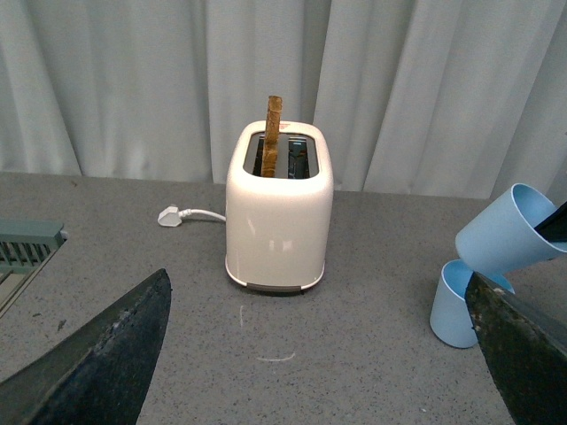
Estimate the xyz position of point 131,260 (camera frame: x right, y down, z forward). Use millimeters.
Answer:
(-221, 63, 513)

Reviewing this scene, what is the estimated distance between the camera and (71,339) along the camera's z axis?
70 mm

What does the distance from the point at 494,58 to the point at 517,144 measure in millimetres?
190

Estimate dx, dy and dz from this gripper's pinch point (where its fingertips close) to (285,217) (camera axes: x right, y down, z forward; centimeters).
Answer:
(-0.6, -2.2, 29.5)

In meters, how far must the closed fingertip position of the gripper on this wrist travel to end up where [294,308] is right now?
0.364

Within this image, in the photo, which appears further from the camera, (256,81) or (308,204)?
(256,81)

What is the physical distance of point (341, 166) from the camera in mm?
699

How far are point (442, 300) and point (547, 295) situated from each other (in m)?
0.222

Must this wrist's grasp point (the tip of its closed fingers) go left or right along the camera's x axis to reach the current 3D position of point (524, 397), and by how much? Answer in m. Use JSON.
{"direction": "right", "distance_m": 0.045}

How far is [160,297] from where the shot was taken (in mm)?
91

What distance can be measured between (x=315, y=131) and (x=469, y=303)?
450mm

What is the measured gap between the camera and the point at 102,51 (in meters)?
0.596

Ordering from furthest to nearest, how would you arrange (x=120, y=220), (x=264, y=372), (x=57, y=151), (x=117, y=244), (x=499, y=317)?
(x=57, y=151) → (x=120, y=220) → (x=117, y=244) → (x=264, y=372) → (x=499, y=317)

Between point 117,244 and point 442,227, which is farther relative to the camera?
point 442,227

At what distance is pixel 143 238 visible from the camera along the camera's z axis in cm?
55.9

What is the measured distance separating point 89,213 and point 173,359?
0.354 meters

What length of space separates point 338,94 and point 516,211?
0.373 m

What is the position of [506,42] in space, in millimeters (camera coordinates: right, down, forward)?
(355, -278, 557)

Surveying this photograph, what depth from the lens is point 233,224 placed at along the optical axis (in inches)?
16.49

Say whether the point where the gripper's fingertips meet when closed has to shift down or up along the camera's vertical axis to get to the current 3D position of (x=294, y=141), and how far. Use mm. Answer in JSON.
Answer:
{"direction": "up", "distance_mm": 131}

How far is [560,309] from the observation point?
478mm

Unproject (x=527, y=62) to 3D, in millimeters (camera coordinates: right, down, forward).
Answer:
(400, -254, 573)

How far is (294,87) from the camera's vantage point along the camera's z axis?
0.616 meters

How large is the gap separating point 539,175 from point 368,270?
0.453 m

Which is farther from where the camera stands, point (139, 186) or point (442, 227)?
point (139, 186)

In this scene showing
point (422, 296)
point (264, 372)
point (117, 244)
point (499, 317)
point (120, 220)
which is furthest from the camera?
point (120, 220)

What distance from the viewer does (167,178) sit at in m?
0.727
